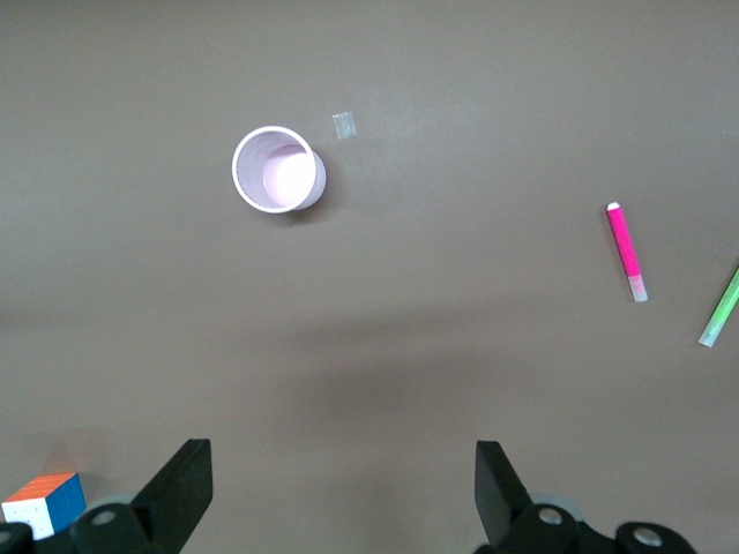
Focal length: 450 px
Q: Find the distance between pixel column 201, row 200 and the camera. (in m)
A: Approximately 0.570 m.
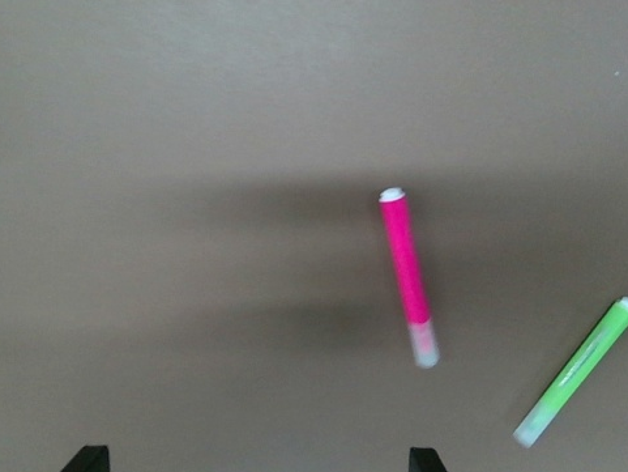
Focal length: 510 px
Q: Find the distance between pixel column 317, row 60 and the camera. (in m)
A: Approximately 0.311 m.
